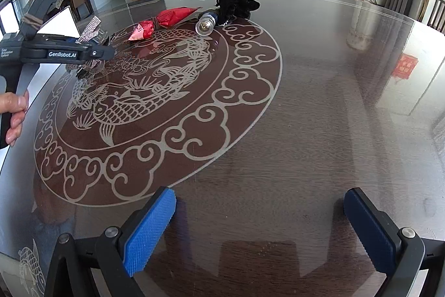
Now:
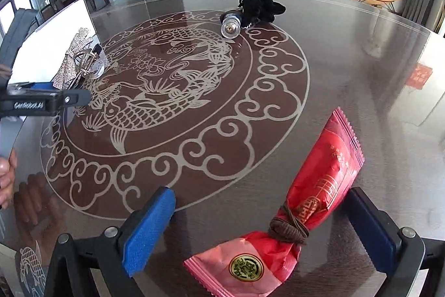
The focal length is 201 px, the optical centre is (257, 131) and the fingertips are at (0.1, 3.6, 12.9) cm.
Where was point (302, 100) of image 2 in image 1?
[275, 85]
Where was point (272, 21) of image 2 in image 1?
[248, 17]
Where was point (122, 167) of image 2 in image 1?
[111, 157]
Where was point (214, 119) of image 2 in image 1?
[193, 108]
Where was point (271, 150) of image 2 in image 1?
[245, 131]
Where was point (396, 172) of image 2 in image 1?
[387, 162]
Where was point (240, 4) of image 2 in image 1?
[217, 3]
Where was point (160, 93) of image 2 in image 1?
[144, 89]
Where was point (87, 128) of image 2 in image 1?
[78, 128]
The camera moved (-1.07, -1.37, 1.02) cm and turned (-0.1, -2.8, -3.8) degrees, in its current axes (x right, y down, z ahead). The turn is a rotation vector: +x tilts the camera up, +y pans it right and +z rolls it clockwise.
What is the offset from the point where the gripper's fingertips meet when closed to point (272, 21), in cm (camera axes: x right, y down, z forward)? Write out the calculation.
In image 1: (248, 17)
Lens distortion: too large to triangulate
Depth ≈ 24.0 cm
Right of the camera ≈ 2.0 cm
Down from the camera ≈ -14.8 cm
Offset = (right, down, depth) - fingertips = (2.0, -14.8, 24.0) - (0.1, 3.6, 12.9) = (1.9, -18.4, 11.1) cm
Between the fingers? no
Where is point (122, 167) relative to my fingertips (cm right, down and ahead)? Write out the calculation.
In image 1: (111, 157)
Lens distortion: too large to triangulate
Depth ≈ 12.6 cm
Right of the camera ≈ -10.2 cm
Down from the camera ≈ 2.7 cm
Offset = (right, down, depth) - fingertips = (-10.2, 2.7, 12.6) - (0.1, 3.6, 12.9) = (-10.3, -0.9, -0.3) cm
Between the fingers? no
